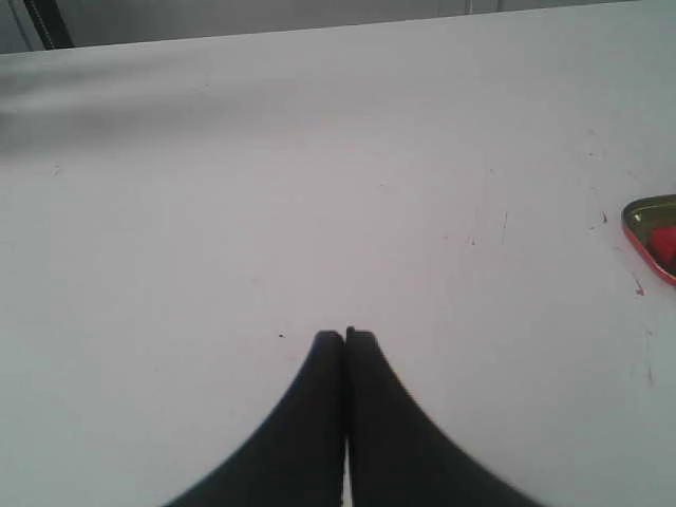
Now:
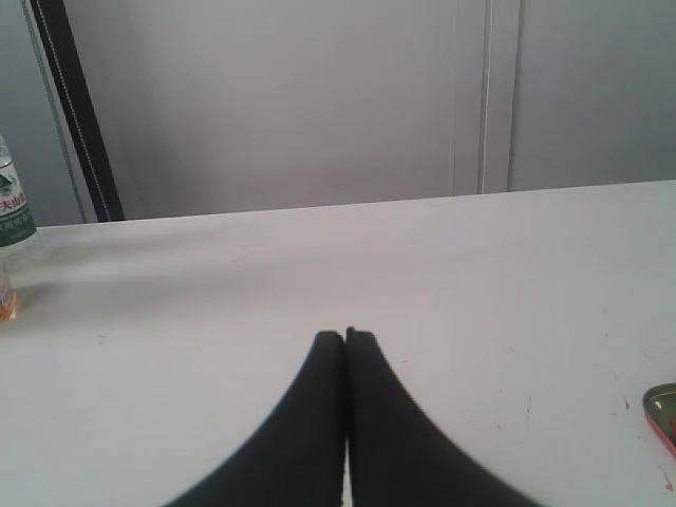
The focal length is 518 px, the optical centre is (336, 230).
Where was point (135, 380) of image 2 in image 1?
[97, 207]
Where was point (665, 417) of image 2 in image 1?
[643, 229]
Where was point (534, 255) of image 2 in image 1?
[523, 75]
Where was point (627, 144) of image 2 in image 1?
out of view
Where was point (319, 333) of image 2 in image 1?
on the gripper
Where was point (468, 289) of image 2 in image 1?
[450, 113]
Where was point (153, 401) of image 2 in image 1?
[118, 227]
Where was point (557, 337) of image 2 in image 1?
[539, 157]
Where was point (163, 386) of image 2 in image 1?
[126, 212]
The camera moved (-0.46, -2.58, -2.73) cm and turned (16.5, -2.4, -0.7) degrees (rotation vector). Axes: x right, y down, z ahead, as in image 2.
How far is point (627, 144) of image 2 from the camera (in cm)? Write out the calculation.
Match in image 1: out of view, so can't triangulate
Estimated depth ≈ 95.0 cm
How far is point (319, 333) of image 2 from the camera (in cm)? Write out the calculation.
Match in image 1: it moves with the camera, so can't triangulate
Estimated depth ≈ 46.6 cm
